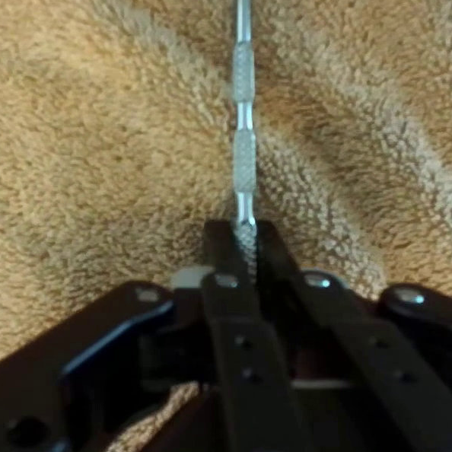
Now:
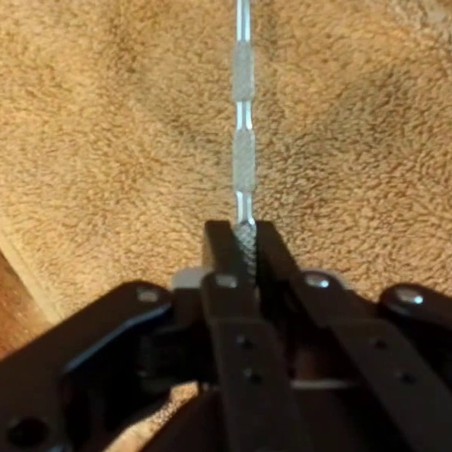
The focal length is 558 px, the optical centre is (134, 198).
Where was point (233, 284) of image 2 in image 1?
on the gripper
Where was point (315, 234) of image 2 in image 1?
hidden
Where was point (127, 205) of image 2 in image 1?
out of view
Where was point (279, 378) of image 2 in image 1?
on the gripper
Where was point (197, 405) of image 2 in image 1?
on the gripper
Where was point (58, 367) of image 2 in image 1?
on the gripper
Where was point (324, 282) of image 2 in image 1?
on the gripper
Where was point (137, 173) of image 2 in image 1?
out of view
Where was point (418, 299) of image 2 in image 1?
on the gripper
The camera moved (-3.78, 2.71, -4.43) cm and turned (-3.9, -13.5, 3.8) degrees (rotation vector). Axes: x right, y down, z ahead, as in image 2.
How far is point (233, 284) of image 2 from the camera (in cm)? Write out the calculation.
Same point in image 1: it moves with the camera, so can't triangulate
Estimated depth ≈ 12.6 cm
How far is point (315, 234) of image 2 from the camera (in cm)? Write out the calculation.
Same point in image 1: hidden, so can't triangulate
Estimated depth ≈ 21.4 cm
